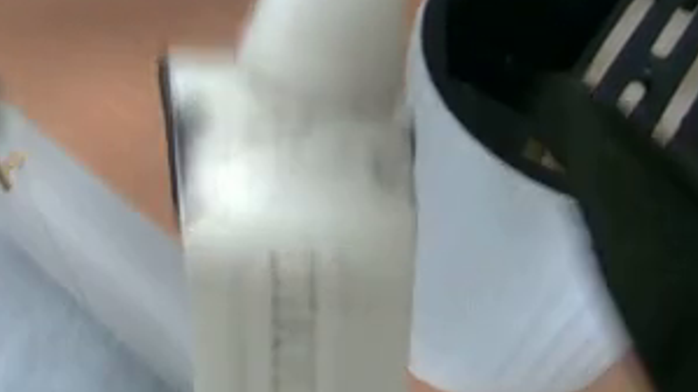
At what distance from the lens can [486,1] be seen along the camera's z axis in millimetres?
332

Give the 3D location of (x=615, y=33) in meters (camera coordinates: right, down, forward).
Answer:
(0.105, -0.066, 0.324)

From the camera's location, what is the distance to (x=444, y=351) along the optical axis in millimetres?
403

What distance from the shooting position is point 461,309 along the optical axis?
1.184 feet

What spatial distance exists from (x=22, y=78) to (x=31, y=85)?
0.011m

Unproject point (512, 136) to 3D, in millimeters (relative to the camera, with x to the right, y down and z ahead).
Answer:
(59, -23, 299)

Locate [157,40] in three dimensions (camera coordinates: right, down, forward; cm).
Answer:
(-15.2, -12.1, 57.5)

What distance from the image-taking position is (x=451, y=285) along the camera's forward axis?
349 millimetres

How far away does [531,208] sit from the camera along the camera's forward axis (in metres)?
0.288

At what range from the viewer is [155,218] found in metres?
0.493

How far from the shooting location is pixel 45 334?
1.308m

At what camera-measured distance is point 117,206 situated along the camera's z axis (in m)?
0.518

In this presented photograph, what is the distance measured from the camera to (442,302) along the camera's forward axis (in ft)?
1.193
